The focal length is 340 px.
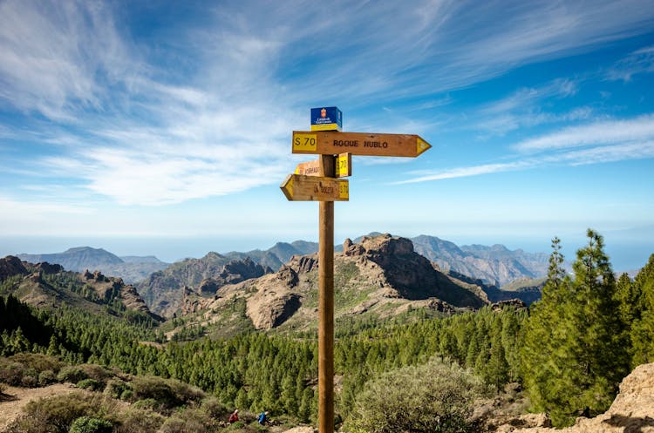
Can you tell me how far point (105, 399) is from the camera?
20516 millimetres

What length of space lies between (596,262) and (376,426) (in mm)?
17606

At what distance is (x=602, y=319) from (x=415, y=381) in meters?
12.1

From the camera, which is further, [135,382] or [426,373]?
[135,382]

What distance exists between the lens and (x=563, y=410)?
2191 centimetres

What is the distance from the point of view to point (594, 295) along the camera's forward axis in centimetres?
2159

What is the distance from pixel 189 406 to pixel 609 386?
1384 inches

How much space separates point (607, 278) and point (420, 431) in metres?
15.4

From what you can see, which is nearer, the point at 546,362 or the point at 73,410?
the point at 73,410

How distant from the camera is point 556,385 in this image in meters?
21.9

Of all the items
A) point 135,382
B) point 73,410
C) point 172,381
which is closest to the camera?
point 73,410

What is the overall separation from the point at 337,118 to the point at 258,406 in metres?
83.3

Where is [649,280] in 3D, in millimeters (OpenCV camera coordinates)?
(34713, 6952, 36906)

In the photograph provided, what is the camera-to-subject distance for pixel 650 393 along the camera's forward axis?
1703cm

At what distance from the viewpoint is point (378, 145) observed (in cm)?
773

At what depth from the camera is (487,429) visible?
75.3ft

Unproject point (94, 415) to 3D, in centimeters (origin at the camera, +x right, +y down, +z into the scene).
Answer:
(-1107, 947, 1631)

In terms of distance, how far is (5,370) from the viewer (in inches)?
916

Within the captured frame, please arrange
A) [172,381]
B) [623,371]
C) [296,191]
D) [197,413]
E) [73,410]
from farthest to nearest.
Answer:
[172,381], [197,413], [623,371], [73,410], [296,191]

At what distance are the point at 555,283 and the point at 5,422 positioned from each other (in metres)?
43.5

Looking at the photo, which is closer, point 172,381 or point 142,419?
point 142,419

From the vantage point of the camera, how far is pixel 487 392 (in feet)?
119

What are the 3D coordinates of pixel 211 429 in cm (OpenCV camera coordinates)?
(-830, 1529, 2461)
